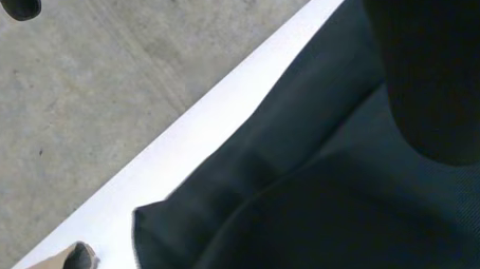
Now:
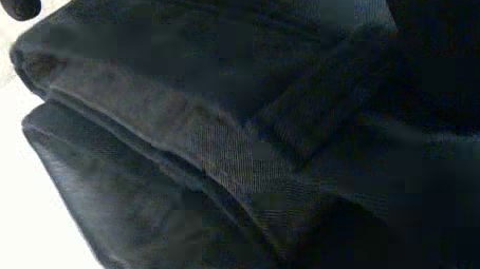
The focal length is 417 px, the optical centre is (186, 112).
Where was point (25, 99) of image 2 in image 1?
[187, 139]
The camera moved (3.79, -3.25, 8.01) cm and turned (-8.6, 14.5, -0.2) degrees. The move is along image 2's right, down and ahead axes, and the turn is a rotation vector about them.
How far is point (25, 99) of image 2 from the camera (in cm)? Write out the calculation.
In image 1: (187, 139)
Lens distortion: small
Without the rotation = (187, 139) rotated by (8.6, -14.5, 0.2) degrees = (79, 76)
Disparity in x = 79 - 25 = 54 px
Pixels from centre = 79 - 186 = -107 px
Depth = (focal length * move right - pixels from centre * move ahead) / disparity = (417 * 3.79 - (-107) * 8.01) / 54 = (1580.43 - (-857.07)) / 54 = 2437.5 / 54 = 45.1 cm
